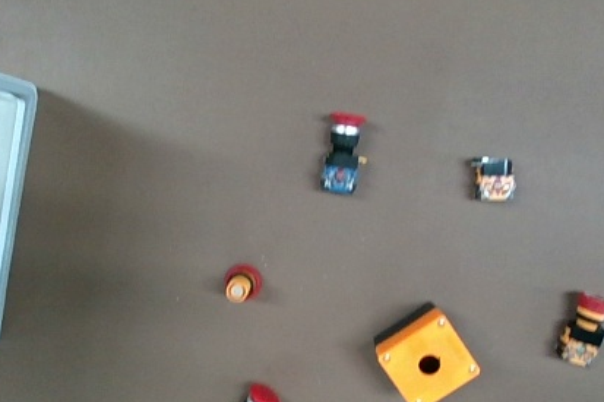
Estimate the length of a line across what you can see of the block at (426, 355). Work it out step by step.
Real size ≈ 7.9 cm
Opposite edges: (391, 379), (458, 335)
Apparent size = √((458 - 391)² + (379 - 335)²) = 80 px
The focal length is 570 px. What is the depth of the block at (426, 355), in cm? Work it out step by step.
Depth = focal length × real size / apparent size = 570 × 7.9 / 80 = 56.3 cm
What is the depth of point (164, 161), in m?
0.587
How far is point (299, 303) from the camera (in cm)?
61.2
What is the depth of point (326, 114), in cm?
58.3
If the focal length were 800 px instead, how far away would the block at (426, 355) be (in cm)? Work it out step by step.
Depth = focal length × real size / apparent size = 800 × 7.9 / 80 = 79.0 cm
